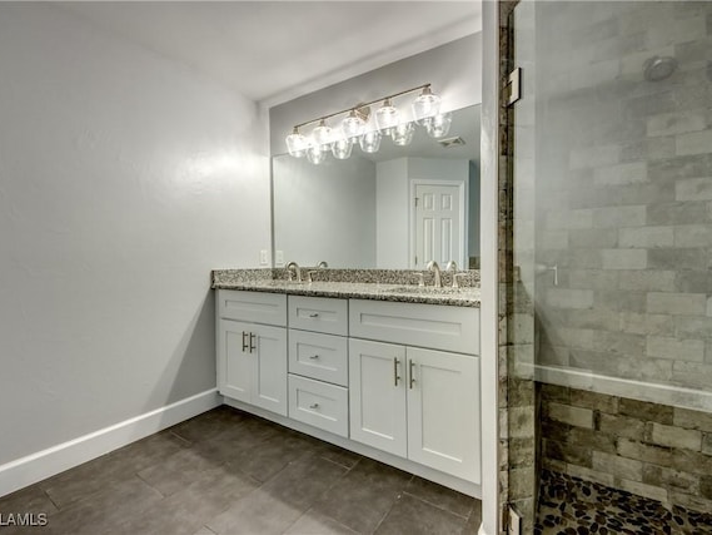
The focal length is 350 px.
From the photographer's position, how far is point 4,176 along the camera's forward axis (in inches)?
61.1

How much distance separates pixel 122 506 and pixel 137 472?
241 mm

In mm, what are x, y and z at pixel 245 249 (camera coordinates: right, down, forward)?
(-813, -130, 2608)

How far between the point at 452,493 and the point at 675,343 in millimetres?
1157

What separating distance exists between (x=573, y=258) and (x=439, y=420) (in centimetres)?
99

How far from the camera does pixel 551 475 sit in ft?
5.30

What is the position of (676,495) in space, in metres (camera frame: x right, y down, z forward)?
(1.32, 0.94, 1.42)

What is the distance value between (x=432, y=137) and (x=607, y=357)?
1475 millimetres

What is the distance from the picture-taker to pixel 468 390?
1.45 metres

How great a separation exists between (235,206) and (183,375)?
1.18m

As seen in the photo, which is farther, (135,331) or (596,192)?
(135,331)

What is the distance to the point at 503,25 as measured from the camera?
1.14 m

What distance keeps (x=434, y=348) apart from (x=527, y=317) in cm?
41

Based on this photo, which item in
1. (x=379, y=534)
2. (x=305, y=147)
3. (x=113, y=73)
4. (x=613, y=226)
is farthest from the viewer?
(x=305, y=147)

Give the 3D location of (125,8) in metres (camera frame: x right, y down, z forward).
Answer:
(-1.11, -1.25, 1.72)

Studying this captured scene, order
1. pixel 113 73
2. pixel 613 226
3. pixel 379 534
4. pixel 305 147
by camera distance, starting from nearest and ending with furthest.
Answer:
pixel 379 534 → pixel 613 226 → pixel 113 73 → pixel 305 147

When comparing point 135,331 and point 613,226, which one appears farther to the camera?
point 135,331

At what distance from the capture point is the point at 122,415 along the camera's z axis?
1954 millimetres

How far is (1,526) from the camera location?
4.52 feet

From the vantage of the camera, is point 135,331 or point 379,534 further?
point 135,331

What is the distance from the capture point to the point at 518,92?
1145 millimetres

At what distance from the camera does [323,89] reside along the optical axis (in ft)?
8.06

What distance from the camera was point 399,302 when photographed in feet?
5.30
